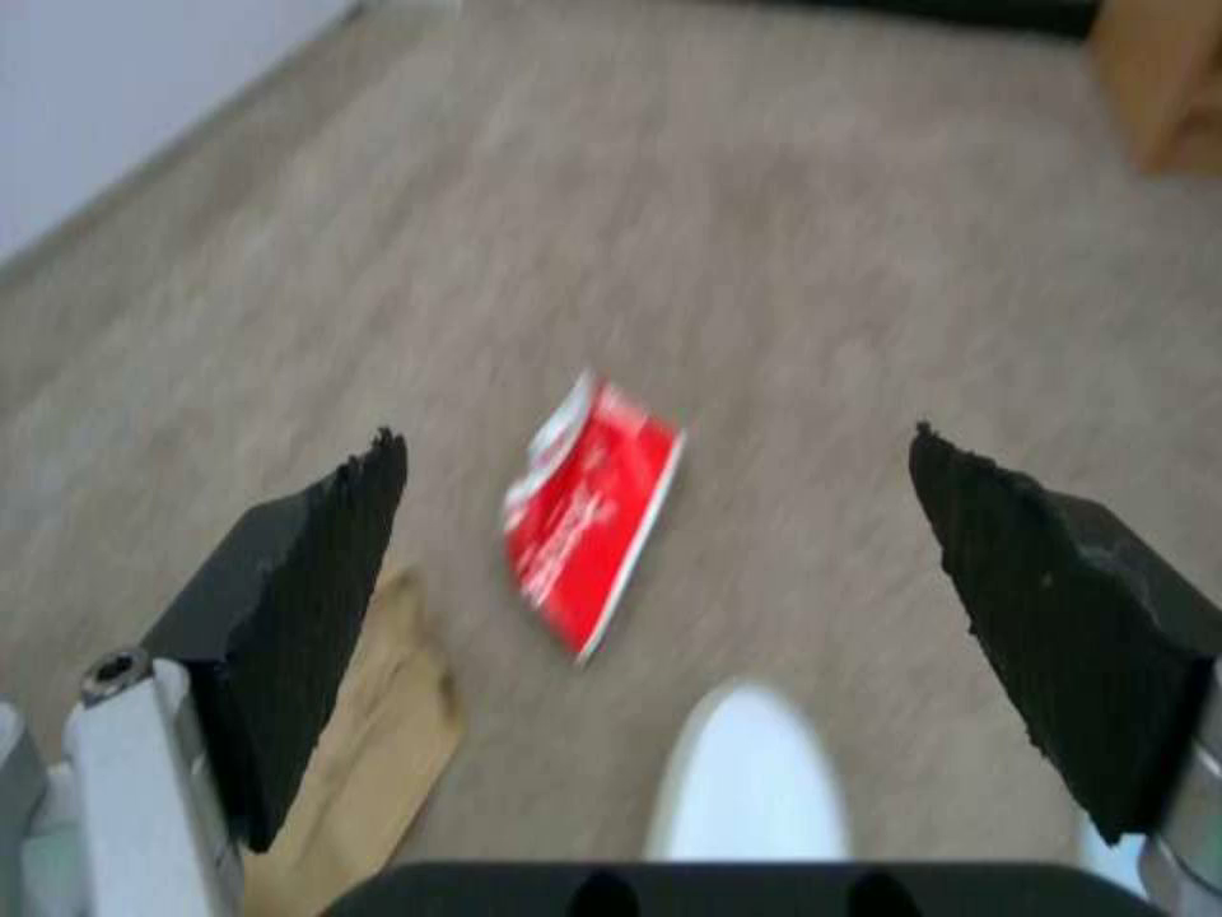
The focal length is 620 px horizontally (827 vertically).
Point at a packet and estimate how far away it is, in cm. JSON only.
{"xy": [591, 517], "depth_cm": 42.0}
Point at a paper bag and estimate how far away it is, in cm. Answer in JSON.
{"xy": [362, 750], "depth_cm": 32.6}
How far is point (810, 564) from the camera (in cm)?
43.1
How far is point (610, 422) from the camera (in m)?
0.455
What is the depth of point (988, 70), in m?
0.855
